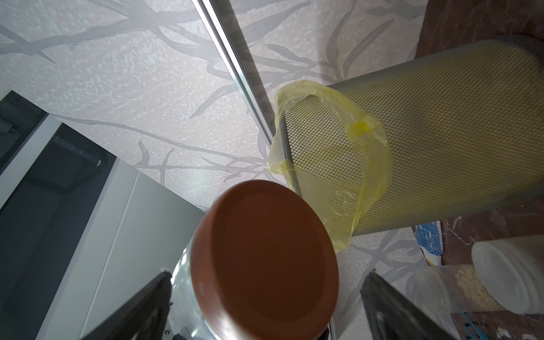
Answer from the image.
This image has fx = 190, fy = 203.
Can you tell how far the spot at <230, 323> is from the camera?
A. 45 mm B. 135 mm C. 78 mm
C.
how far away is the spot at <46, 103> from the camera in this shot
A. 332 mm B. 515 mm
B.
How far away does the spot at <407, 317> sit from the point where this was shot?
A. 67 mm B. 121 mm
A.
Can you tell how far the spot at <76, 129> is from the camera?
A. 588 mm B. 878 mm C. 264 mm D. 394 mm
A.
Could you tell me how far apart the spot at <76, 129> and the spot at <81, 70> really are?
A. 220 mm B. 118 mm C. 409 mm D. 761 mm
A.
